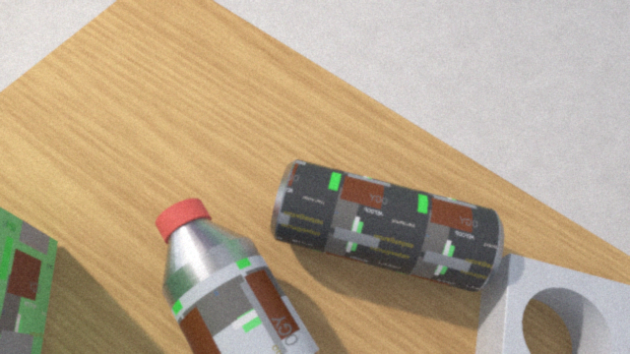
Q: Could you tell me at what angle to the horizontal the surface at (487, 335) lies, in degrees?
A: 90
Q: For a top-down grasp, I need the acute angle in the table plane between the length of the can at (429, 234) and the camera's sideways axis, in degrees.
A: 14
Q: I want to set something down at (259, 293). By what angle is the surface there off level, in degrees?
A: 33
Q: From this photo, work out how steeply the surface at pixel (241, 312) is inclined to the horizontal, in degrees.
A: 7
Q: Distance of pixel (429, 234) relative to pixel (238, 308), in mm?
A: 112
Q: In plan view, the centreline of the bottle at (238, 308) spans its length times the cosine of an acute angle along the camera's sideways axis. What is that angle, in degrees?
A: 57
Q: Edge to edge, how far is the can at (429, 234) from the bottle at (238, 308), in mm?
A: 13
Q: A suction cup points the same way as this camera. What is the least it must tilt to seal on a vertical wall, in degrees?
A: 66
